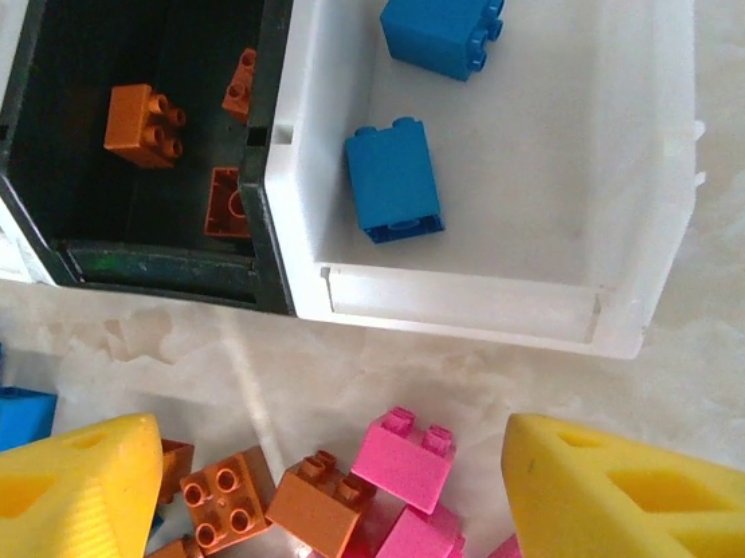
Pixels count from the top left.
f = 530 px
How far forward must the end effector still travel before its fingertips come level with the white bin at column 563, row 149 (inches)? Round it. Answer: 6
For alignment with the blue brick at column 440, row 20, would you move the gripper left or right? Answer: right
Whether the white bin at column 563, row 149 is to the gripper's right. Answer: yes
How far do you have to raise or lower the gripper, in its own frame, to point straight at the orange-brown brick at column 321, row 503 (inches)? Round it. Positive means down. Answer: 4
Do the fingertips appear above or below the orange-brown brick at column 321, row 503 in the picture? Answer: above
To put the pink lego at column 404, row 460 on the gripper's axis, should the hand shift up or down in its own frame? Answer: down
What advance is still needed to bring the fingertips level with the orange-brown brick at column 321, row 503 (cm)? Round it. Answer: 6
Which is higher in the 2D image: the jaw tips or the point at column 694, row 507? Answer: the jaw tips
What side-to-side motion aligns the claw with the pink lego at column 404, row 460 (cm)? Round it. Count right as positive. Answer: 3
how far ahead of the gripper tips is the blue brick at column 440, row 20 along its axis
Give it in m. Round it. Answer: 0.16
